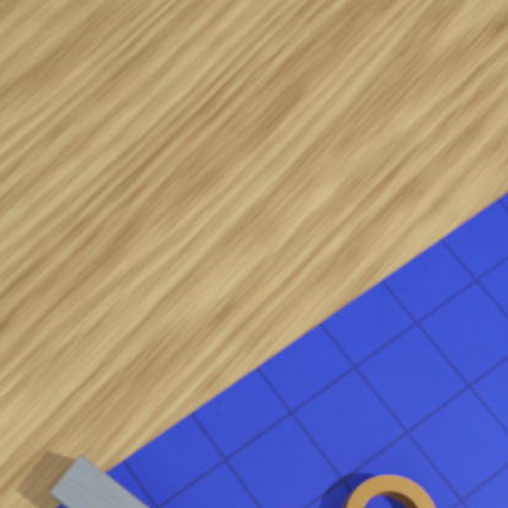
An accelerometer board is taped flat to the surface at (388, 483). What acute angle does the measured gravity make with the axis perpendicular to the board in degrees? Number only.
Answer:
0
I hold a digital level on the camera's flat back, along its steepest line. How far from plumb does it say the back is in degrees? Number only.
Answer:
67
